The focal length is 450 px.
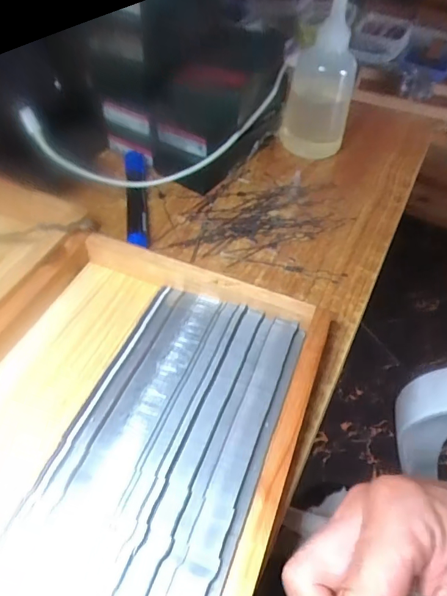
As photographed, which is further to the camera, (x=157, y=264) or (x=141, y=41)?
(x=141, y=41)

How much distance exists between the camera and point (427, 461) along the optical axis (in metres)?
0.546

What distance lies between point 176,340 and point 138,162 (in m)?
0.226

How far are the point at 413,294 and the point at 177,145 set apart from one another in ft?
3.960

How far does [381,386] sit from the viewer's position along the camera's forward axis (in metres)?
1.155

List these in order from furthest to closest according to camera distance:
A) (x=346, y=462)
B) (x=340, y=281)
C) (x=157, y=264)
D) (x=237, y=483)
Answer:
(x=346, y=462), (x=340, y=281), (x=157, y=264), (x=237, y=483)

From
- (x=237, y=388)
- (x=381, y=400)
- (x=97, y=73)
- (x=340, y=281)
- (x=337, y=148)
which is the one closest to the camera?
(x=237, y=388)

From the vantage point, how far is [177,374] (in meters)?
0.282

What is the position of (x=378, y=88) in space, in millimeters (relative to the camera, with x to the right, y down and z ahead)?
(622, -839, 1803)

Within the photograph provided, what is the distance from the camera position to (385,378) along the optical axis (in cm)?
116.6

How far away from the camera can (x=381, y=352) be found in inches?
48.65

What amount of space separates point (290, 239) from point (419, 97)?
177.5 cm

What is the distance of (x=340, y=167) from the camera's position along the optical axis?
462 millimetres

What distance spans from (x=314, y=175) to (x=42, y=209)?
25.7 cm

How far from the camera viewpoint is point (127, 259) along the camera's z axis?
329 millimetres

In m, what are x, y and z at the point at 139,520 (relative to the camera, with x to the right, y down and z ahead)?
(-0.041, 0.109, 0.221)

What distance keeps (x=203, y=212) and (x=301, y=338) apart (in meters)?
0.156

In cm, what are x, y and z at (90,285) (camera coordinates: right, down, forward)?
(-9.8, -0.9, 33.1)

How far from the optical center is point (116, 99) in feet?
1.393

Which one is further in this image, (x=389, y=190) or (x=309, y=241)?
(x=389, y=190)

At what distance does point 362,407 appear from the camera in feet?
3.695

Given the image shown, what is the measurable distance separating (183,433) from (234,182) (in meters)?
0.264

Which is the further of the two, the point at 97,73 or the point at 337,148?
the point at 337,148
